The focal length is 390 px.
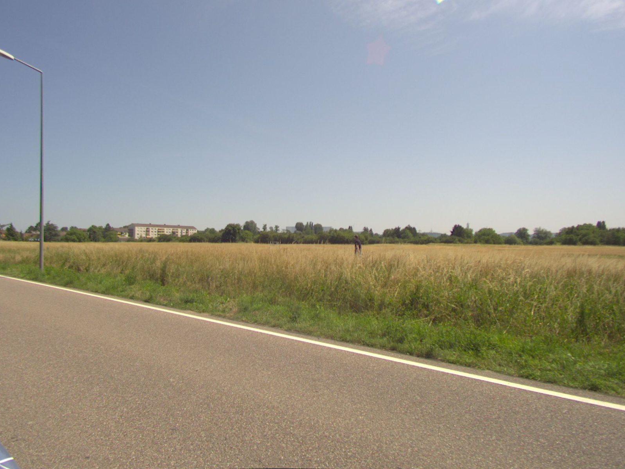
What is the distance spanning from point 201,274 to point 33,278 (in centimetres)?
807

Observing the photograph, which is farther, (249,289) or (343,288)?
(249,289)

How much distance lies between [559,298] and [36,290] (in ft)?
42.6

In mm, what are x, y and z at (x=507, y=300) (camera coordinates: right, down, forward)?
(2969, 981, 6236)

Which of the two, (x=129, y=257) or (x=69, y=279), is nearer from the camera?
(x=69, y=279)

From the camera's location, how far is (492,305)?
20.1ft

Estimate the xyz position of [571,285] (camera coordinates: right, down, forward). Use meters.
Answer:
(4.15, 0.81, 6.64)

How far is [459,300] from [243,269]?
708 cm

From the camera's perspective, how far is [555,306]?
623 centimetres

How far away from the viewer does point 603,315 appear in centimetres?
556

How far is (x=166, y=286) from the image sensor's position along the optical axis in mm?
10844

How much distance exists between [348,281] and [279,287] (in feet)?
5.76

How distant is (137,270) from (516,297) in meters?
11.2

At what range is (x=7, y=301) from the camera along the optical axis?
29.3 ft

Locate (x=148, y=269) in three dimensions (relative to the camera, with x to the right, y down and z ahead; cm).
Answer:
(-528, 110, 1219)

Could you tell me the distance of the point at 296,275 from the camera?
31.5 feet

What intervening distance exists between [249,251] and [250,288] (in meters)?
4.98

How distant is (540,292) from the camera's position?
6.36 metres

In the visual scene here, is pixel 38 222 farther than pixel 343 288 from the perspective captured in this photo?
Yes

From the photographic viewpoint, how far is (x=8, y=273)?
1619 centimetres

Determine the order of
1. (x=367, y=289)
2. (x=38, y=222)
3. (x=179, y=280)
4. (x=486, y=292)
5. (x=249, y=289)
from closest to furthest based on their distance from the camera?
(x=486, y=292) → (x=367, y=289) → (x=249, y=289) → (x=179, y=280) → (x=38, y=222)

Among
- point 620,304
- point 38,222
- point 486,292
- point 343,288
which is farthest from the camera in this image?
point 38,222

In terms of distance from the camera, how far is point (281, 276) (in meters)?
9.65
